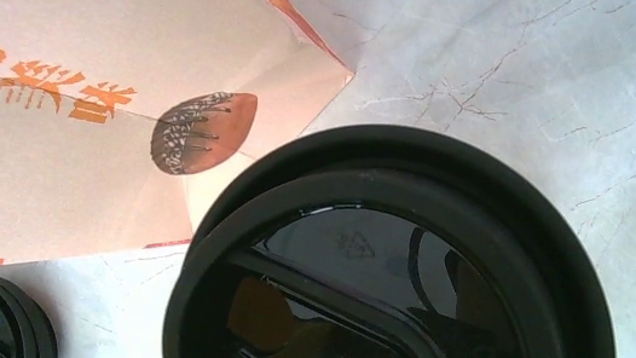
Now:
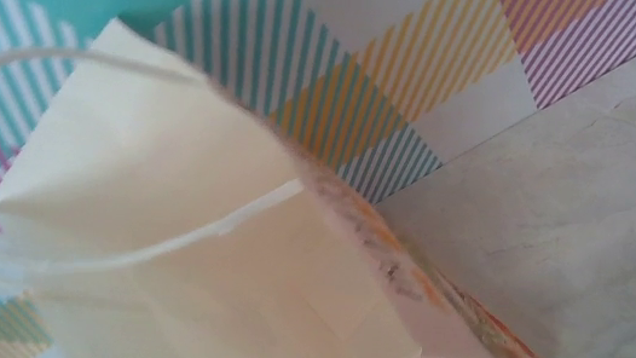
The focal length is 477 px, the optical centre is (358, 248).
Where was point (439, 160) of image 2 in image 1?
out of view
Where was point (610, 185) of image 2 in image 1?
out of view
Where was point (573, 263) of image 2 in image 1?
out of view
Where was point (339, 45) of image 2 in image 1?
out of view
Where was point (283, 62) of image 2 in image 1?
out of view
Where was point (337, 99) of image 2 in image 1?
out of view
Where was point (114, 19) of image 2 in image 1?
out of view
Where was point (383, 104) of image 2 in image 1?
out of view
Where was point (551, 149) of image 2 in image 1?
out of view
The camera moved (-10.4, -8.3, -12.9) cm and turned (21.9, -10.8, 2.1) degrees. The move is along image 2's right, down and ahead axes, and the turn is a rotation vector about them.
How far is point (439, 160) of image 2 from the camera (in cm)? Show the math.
In image 1: out of view, so can't triangulate
Estimated depth ~ 40.9 cm
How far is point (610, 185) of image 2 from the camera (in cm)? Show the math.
In image 1: out of view, so can't triangulate
Estimated depth ~ 34.8 cm
